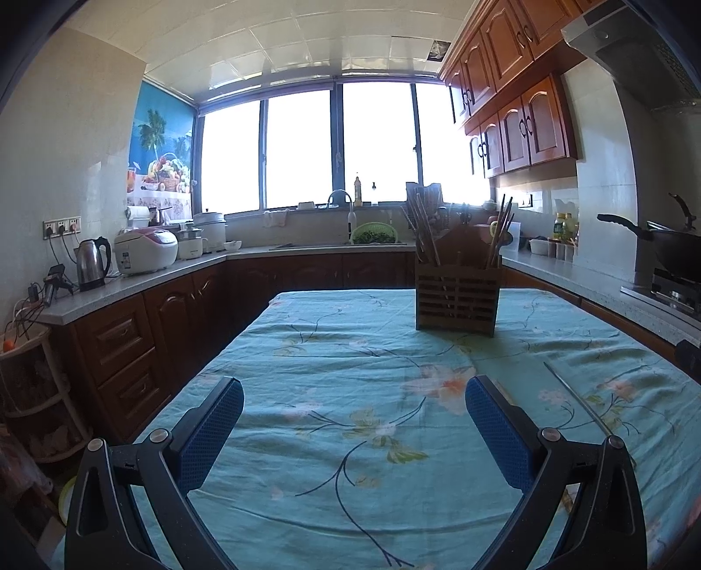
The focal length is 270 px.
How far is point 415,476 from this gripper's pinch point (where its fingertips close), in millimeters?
122

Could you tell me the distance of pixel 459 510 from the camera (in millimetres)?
137

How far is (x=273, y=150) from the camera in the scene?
77.92 inches

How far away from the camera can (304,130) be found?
192.3cm

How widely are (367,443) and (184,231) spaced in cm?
165.9

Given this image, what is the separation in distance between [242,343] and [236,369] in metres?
0.09

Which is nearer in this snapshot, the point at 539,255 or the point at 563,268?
the point at 563,268

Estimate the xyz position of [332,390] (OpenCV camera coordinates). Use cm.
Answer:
(-2.6, 10.4, 30.0)

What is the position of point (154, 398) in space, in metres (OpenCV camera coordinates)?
(-0.807, 0.395, 0.811)

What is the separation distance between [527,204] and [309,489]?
1989 millimetres

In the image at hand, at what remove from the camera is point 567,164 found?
0.82 m

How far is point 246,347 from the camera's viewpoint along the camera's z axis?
40.9cm

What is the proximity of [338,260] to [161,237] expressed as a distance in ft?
3.09

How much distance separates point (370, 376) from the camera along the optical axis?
324 mm

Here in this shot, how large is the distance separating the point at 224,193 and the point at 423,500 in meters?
2.53

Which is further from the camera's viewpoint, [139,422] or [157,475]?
[139,422]

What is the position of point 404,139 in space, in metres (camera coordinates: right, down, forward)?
(0.403, -1.318, 1.910)

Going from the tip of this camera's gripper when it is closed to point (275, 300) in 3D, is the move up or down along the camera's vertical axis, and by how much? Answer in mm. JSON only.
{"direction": "up", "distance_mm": 34}

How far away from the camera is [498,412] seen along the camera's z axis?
0.08m

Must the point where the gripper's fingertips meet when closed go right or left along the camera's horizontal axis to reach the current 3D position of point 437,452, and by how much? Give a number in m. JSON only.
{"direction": "right", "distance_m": 0.071}

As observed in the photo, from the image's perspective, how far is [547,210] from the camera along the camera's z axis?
1.27 meters

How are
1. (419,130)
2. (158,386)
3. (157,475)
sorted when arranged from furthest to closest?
(419,130)
(158,386)
(157,475)

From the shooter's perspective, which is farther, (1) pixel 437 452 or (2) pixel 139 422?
(2) pixel 139 422

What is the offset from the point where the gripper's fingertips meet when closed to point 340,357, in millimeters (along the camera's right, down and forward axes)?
(-20, 46, 245)

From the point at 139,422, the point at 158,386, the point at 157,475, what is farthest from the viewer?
the point at 158,386

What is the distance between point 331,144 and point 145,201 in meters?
1.52

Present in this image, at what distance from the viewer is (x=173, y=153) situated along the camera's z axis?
160.5 centimetres
